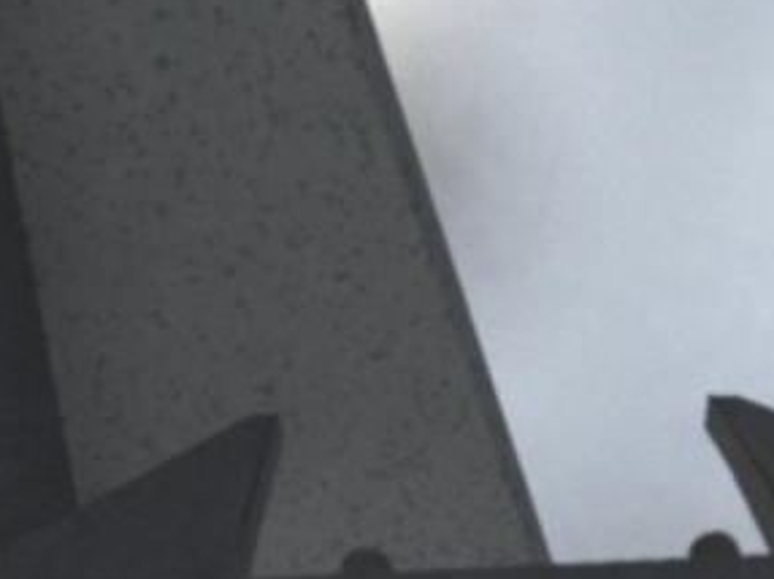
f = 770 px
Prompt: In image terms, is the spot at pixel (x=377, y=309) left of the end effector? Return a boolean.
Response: True

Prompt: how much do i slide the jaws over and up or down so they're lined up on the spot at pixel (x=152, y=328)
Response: Left by 6.1 cm, up by 0.6 cm

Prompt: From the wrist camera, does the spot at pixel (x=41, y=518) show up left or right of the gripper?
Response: Left

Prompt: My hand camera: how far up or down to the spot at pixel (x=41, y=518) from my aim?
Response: Down by 2.6 cm

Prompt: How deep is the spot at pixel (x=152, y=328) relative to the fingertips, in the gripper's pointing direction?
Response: 2.4 cm

